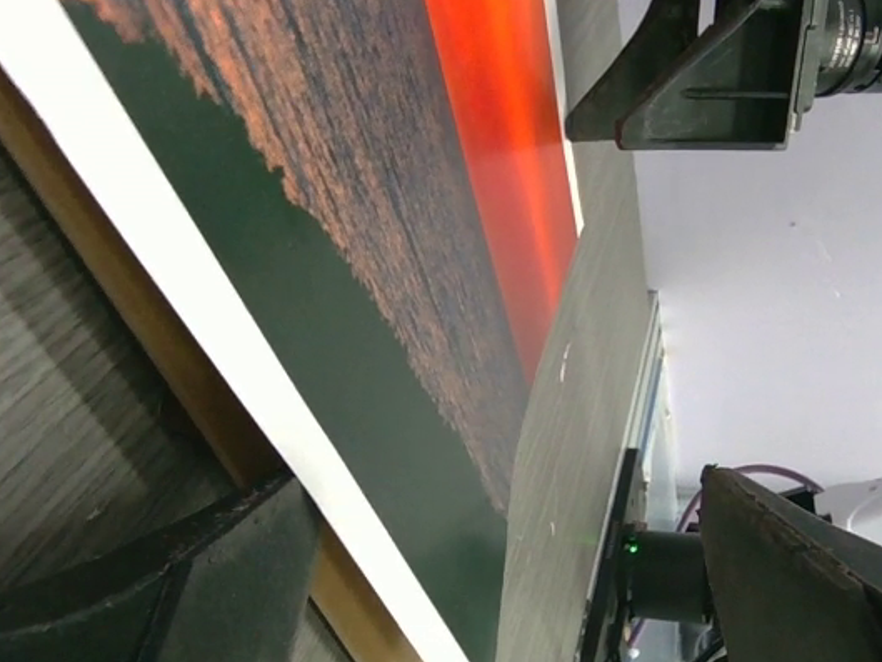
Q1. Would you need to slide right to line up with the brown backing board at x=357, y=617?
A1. No

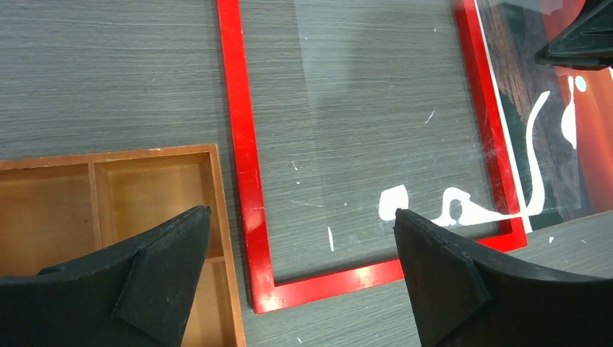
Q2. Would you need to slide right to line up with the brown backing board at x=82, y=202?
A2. No

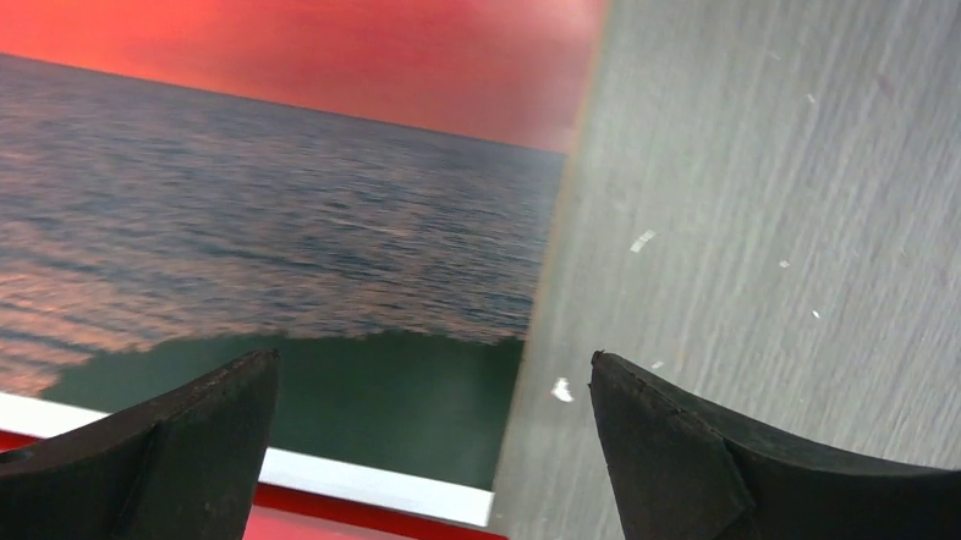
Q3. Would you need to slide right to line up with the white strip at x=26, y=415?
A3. No

